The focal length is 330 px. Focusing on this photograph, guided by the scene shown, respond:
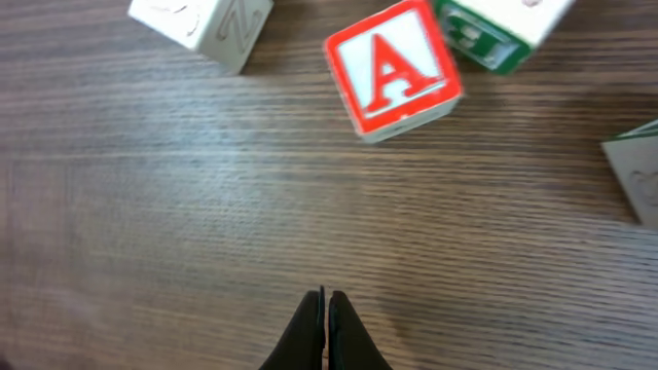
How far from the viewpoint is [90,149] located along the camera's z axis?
15.0 centimetres

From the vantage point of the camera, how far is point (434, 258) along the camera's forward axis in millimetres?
119

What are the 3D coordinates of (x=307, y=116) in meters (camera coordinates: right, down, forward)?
(-0.007, -0.026, 0.127)

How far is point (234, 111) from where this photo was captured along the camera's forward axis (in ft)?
0.437

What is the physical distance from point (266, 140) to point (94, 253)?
0.326 feet

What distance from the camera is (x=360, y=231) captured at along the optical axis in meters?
0.125

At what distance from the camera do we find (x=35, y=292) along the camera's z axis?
161mm

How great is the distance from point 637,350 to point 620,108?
0.078 meters

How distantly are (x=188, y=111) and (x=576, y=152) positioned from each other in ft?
0.470

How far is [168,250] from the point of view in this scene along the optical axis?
0.143m

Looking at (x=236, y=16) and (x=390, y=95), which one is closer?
(x=390, y=95)

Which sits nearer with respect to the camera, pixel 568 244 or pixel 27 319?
pixel 568 244

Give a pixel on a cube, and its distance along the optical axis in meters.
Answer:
(394, 68), 0.090 meters

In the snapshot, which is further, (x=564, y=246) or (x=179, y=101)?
(x=179, y=101)

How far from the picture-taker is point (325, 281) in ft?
0.422

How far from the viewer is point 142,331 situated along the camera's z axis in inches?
5.86

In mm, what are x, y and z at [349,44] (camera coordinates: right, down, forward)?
(6, -39, 92)

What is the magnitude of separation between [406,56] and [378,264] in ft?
0.240
